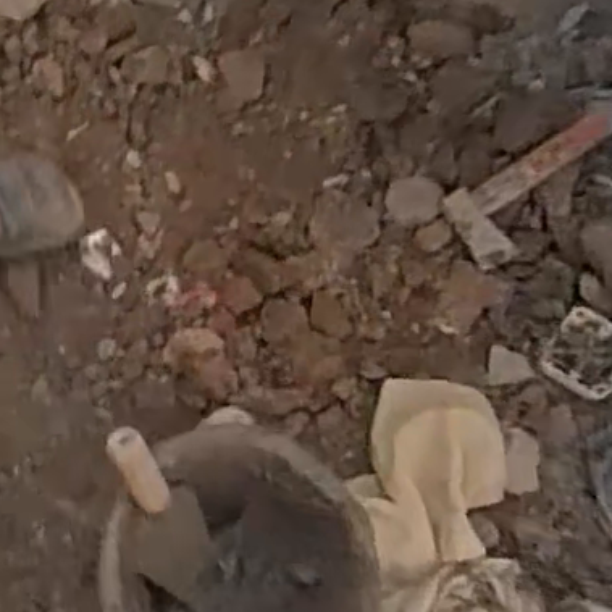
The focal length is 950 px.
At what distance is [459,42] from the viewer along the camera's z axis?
136.7 cm

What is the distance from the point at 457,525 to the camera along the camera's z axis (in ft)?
3.462

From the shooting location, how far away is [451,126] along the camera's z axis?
1.311 m

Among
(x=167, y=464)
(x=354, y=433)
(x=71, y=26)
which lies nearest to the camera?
(x=167, y=464)

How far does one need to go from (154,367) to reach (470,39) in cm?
66.3

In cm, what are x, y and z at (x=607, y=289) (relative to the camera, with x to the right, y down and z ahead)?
(36.0, -2.1, 124.5)

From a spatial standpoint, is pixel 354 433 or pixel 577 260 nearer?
pixel 354 433

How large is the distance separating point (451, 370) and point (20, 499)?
0.512 metres

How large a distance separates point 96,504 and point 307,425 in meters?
0.250

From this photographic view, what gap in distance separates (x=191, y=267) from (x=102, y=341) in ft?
0.471

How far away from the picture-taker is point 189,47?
1275 millimetres

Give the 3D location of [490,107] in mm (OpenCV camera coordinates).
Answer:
(240, -268, 1335)

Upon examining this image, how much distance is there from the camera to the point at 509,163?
129.0 cm

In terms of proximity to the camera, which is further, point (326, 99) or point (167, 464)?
point (326, 99)

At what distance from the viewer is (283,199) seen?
1219mm

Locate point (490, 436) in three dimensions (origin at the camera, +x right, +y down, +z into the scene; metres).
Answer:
(0.194, 0.142, 1.094)

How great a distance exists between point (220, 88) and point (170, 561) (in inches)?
24.88

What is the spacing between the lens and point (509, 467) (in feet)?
3.633

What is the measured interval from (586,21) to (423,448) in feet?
2.228

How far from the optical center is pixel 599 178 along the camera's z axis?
1.309 metres

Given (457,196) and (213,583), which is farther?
(457,196)

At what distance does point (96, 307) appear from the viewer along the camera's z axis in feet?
3.633

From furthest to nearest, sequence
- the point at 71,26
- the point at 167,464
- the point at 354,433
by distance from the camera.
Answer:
the point at 71,26, the point at 354,433, the point at 167,464
